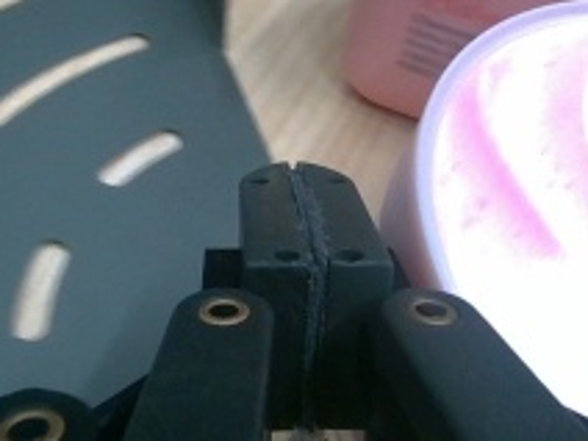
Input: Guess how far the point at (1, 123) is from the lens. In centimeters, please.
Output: It's about 16.3 centimeters away.
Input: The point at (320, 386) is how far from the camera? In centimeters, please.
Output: Depth: 8.2 centimeters.
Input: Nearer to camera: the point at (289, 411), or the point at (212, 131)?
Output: The point at (289, 411) is the nearer one.
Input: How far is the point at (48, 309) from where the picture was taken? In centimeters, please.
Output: 13.8 centimeters, roughly.
